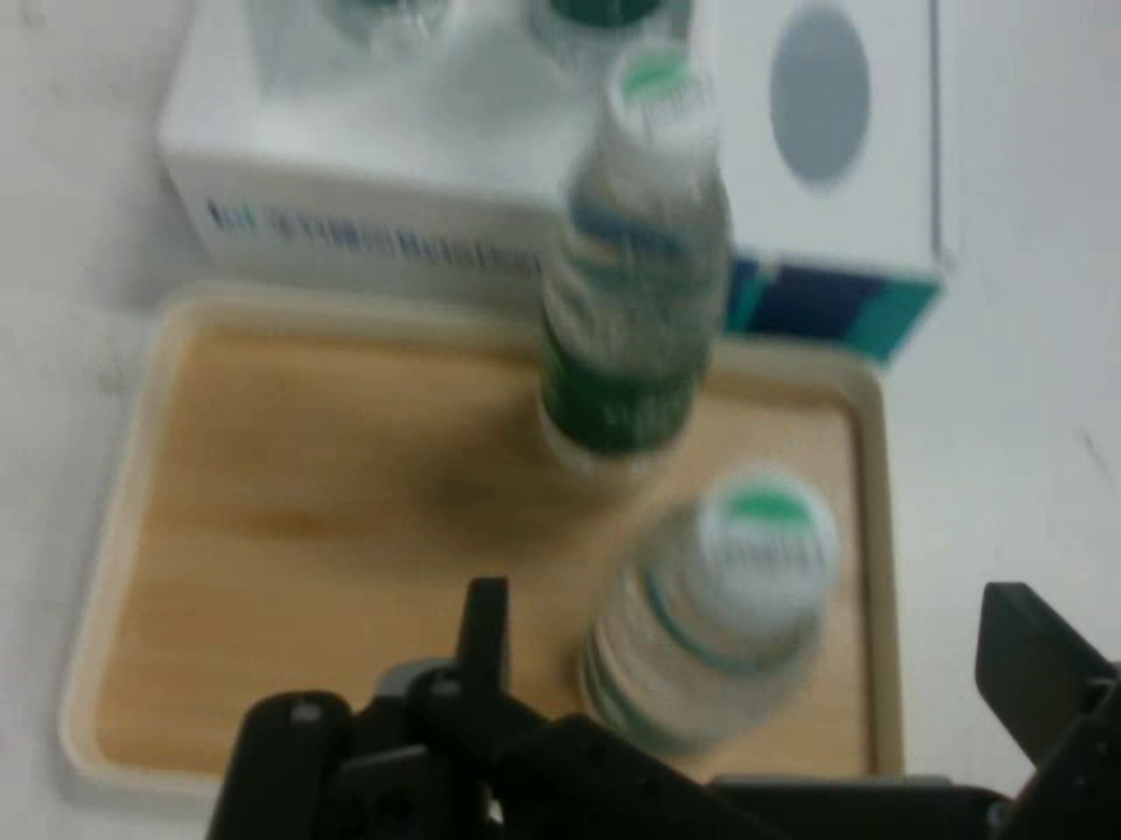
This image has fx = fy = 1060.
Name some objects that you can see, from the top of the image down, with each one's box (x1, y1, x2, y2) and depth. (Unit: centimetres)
white cardboard box: [159, 0, 955, 348]; 48.9 cm
clear plastic water bottle: [541, 40, 730, 481]; 31.3 cm
wooden tray: [60, 292, 902, 793]; 42.7 cm
clear plastic water bottle: [582, 472, 837, 754]; 24.8 cm

